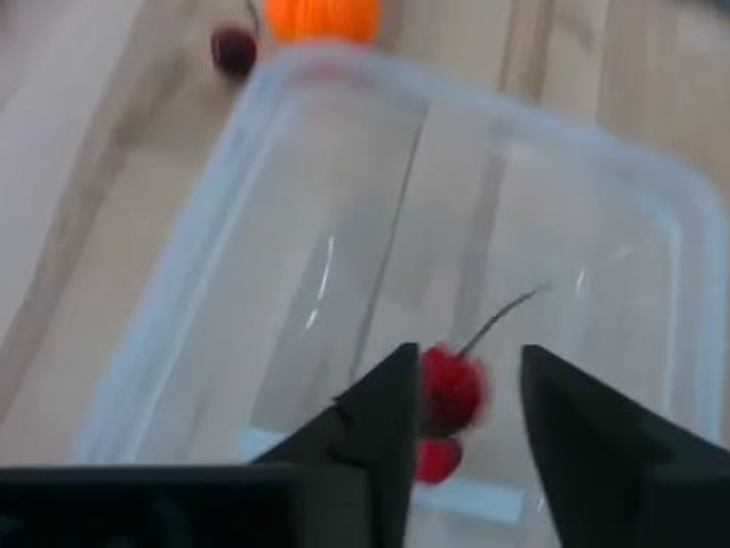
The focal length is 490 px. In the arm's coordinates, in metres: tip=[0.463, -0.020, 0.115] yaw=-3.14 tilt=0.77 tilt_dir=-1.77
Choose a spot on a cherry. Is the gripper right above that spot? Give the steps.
Cherry: pixel (450, 387)
Going straight down, the gripper lands at: (456, 378)
Gap right in the image ≈ -0.001 m
Gap up in the image ≈ -0.003 m
Image right, in the arm's axes = (cos(yaw), sin(yaw)) = (cos(-3.14), sin(-3.14)) = (-1.000, -0.002)
Image up, in the arm's axes = (-sin(yaw), cos(yaw)) = (0.002, -1.000)
Move = gap right · image right + gap up · image up = -0.001 · (-1.000, -0.002) + (-0.003) · (0.002, -1.000) = (0.001, 0.003) m
Goal = tip + move = (0.463, -0.020) + (0.001, 0.003) = (0.464, -0.017) m
Distance to move = √(0.001² + 0.003²) = 0.003 m
Lined up (within 0.02 m)? 0.003 < 0.02, so yes
